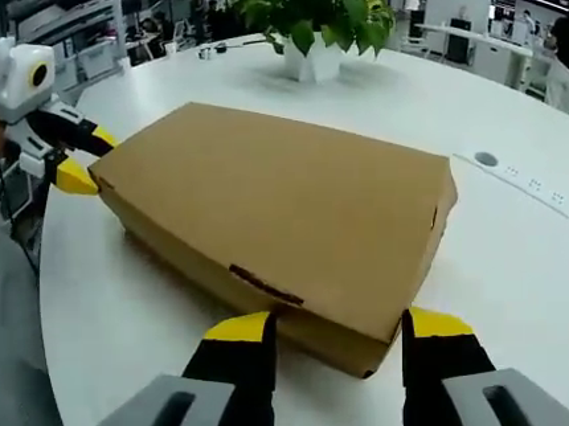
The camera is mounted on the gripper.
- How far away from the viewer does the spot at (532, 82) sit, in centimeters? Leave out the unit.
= 166.2
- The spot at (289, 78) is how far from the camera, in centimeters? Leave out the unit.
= 65.5
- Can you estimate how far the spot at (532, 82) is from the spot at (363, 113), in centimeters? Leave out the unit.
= 272.9
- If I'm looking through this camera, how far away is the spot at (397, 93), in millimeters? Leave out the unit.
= 535
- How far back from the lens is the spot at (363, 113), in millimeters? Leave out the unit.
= 461
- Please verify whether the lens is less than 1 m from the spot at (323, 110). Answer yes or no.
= Yes.
